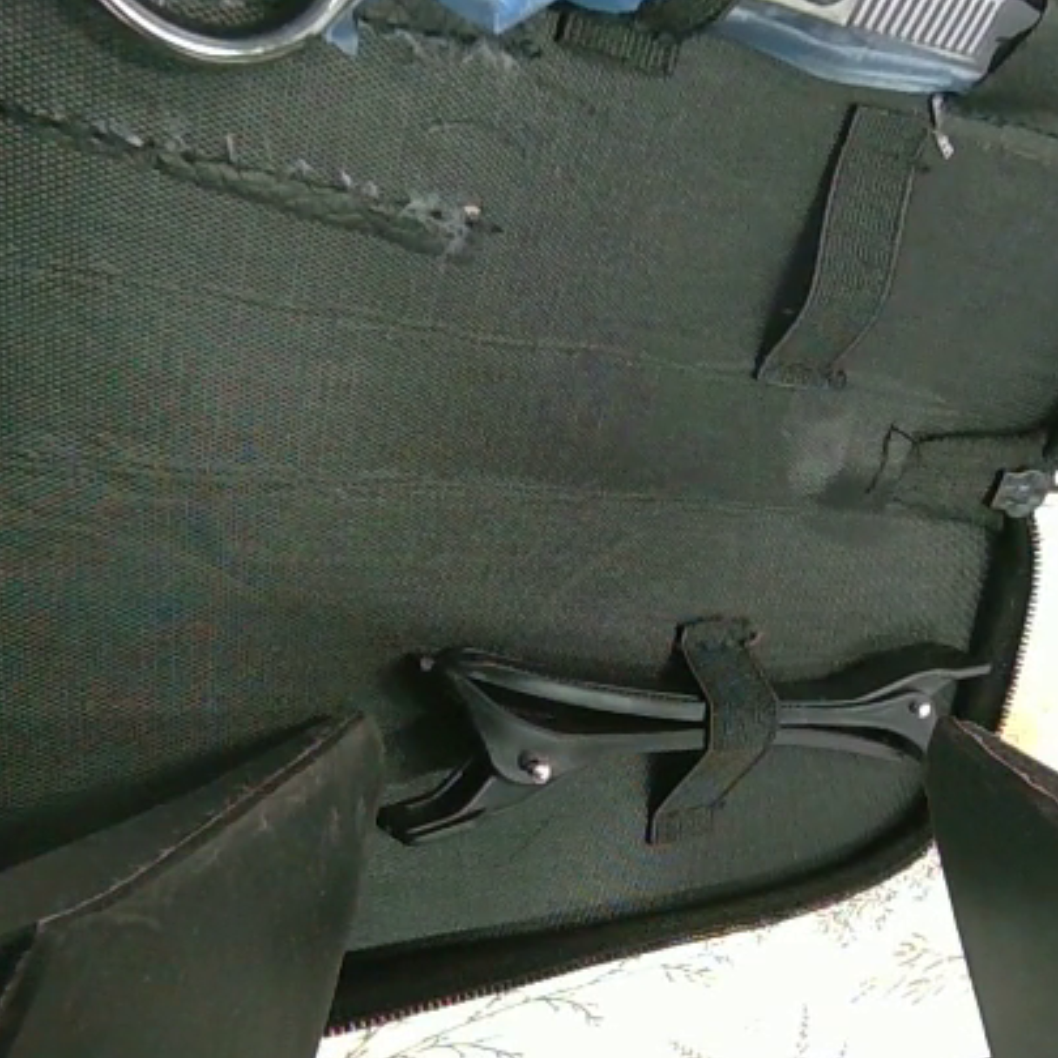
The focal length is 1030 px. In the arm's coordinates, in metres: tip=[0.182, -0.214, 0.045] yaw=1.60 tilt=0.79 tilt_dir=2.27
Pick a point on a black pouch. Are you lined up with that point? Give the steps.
Black pouch: at (568, 411)
Spot straight below the gripper: (572, 688)
Gap right in the picture ≈ 0.004 m
Gap up in the picture ≈ 0.042 m
Picture right, in the arm's axes = (cos(yaw), sin(yaw)) = (cos(1.60), sin(1.60)) = (-0.029, 1.000)
Picture up, in the arm's axes = (-sin(yaw), cos(yaw)) = (-1.000, -0.029)
Move = gap right × picture right + gap up × picture up = 0.004 × (-0.029, 1.000) + 0.042 × (-1.000, -0.029) = (-0.042, 0.003) m
New position = tip + move = (0.182, -0.214) + (-0.042, 0.003) = (0.140, -0.211) m
Length of the move = √((-0.042)² + 0.003²) = 0.042 m
Lined up (within 0.02 m)? 0.042 ≥ 0.02, so no
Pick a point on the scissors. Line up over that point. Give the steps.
Scissors: at (207, 48)
Spot straight below the gripper: (572, 688)
Gap right in the picture ≈ -0.040 m
Gap up in the picture ≈ 0.088 m
Picture right, in the arm's axes = (cos(yaw), sin(yaw)) = (cos(1.60), sin(1.60)) = (-0.029, 1.000)
Picture up, in the arm's axes = (-sin(yaw), cos(yaw)) = (-1.000, -0.029)
Move = gap right × picture right + gap up × picture up = -0.040 × (-0.029, 1.000) + 0.088 × (-1.000, -0.029) = (-0.087, -0.043) m
New position = tip + move = (0.182, -0.214) + (-0.087, -0.043) = (0.095, -0.257) m
Length of the move = √((-0.087)² + (-0.043)²) = 0.097 m
Lined up already (within 0.02 m)? 0.097 ≥ 0.02, so no
